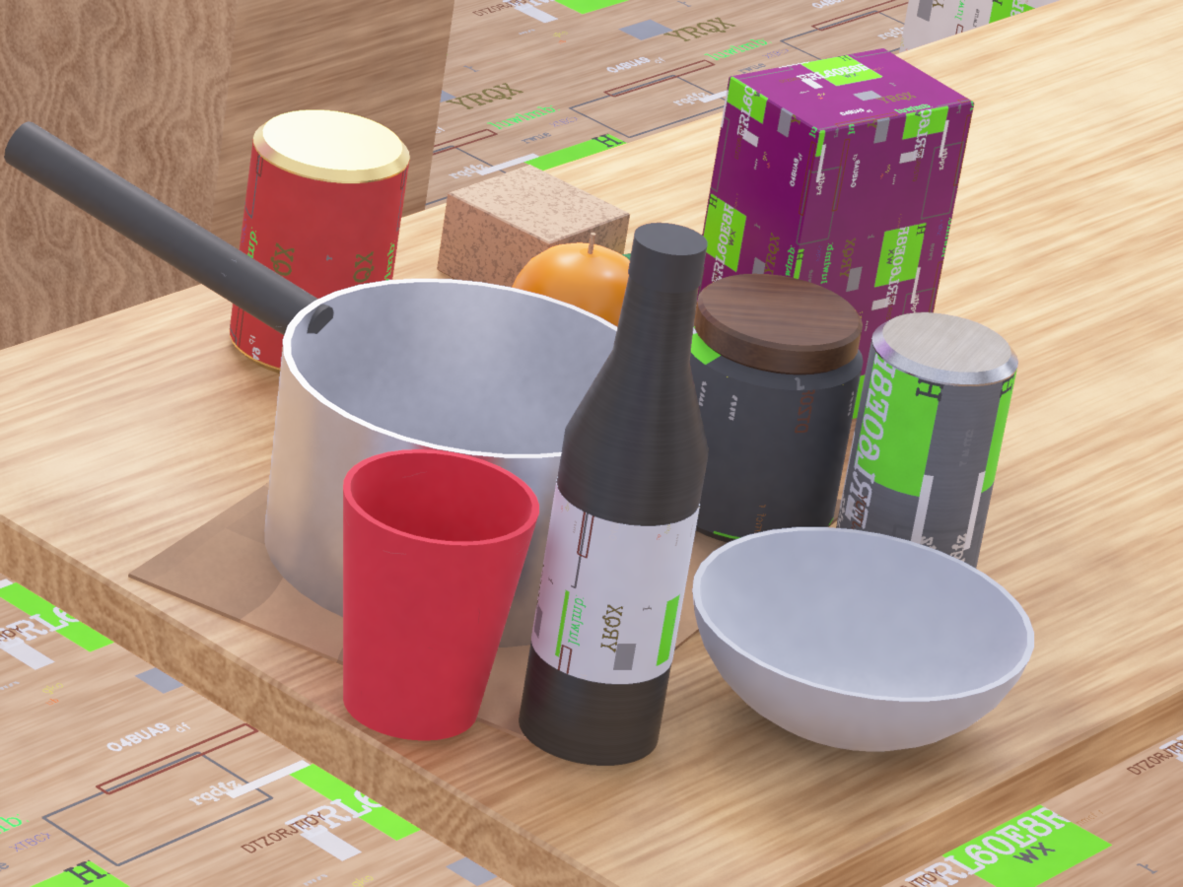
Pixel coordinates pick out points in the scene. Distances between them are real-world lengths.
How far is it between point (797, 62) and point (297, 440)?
7.990ft

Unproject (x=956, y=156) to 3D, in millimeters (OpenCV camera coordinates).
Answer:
(174, -137, 2398)

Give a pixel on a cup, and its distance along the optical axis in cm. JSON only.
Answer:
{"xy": [428, 586], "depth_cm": 206.3}

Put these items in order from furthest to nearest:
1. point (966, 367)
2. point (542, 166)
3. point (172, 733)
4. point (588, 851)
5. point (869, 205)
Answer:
1. point (542, 166)
2. point (172, 733)
3. point (869, 205)
4. point (966, 367)
5. point (588, 851)

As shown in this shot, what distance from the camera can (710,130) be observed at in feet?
8.938

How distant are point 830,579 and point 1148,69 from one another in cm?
75.0

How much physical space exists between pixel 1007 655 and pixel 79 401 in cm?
45.9

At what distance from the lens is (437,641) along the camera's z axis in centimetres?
207.9

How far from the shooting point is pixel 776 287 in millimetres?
2307

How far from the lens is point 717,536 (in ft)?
7.544

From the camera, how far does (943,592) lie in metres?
2.221

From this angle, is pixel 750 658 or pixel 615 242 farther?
pixel 615 242

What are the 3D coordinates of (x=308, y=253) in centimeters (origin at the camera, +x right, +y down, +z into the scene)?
(-13.2, -8.9, 235.8)

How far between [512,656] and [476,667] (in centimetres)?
8.4

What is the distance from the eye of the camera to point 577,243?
2.416m

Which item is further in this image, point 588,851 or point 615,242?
point 615,242

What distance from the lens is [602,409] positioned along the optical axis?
6.727 feet

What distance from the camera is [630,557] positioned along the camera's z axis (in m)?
2.065
